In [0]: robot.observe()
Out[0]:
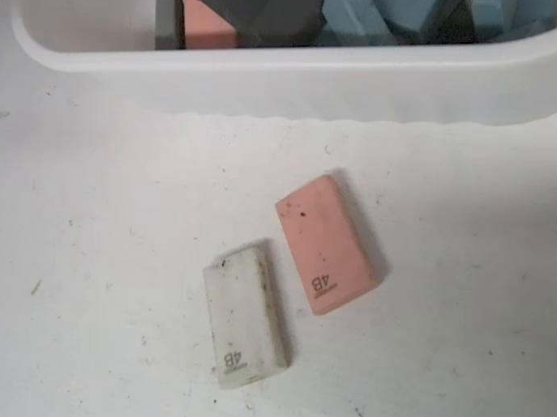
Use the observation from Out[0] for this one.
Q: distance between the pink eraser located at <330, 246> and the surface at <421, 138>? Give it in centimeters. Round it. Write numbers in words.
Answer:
Five centimetres.
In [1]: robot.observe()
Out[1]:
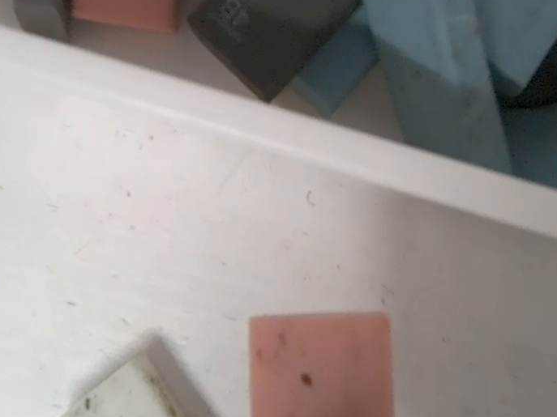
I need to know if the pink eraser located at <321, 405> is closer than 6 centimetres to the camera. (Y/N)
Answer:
N.
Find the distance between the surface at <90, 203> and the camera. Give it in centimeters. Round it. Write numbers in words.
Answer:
Fifteen centimetres.
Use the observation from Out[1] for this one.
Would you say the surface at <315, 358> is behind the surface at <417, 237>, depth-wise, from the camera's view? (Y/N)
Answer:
N.
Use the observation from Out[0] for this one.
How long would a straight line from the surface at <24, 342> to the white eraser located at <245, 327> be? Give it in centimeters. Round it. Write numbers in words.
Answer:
Twelve centimetres.
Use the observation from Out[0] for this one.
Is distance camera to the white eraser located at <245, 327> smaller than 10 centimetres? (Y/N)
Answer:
N.
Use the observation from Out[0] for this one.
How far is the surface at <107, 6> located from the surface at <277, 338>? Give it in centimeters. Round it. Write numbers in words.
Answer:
Seventeen centimetres.
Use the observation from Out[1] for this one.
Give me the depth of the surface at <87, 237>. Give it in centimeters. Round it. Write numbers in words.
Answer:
Fifteen centimetres.
